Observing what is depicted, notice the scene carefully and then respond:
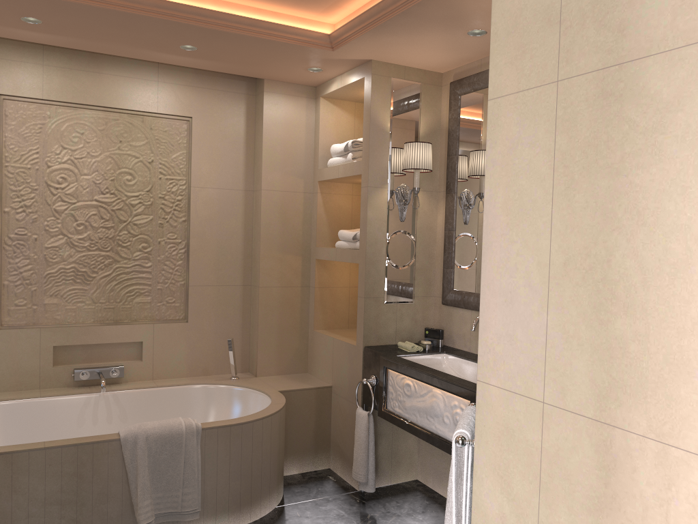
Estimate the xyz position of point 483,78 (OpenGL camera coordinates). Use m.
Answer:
(0.73, 0.99, -3.29)

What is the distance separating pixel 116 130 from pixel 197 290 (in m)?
1.11

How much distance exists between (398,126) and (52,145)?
203 centimetres

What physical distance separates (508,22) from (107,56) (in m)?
3.02

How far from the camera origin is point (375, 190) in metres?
3.49

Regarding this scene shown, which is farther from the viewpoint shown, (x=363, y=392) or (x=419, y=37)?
(x=363, y=392)

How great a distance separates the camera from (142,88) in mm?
3727

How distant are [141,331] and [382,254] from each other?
159 centimetres

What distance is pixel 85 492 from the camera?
8.85 feet

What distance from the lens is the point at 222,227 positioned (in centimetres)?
401

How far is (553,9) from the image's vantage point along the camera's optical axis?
3.91 ft

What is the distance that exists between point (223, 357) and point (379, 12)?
7.86ft

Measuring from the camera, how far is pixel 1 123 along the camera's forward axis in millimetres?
3399

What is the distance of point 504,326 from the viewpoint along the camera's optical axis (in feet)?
4.28

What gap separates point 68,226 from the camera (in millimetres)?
3599

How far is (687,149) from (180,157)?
3389mm

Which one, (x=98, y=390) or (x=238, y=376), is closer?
(x=98, y=390)

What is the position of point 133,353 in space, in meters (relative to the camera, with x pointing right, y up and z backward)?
(-1.36, -0.58, -3.82)

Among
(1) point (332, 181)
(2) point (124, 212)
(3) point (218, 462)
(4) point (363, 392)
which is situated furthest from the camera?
(1) point (332, 181)

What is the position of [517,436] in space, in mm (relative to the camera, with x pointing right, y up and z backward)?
(353, -366, -1270)

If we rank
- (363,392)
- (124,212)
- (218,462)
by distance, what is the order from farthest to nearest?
1. (124,212)
2. (363,392)
3. (218,462)

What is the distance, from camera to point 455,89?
3499 mm

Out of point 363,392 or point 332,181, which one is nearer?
point 363,392
